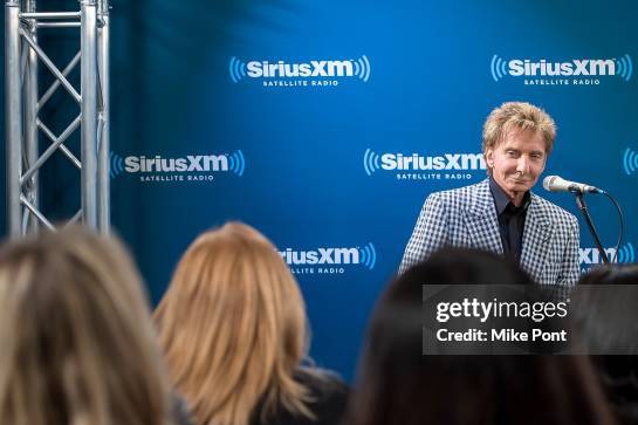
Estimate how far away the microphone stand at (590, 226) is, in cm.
557.0
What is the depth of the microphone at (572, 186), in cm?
581.8
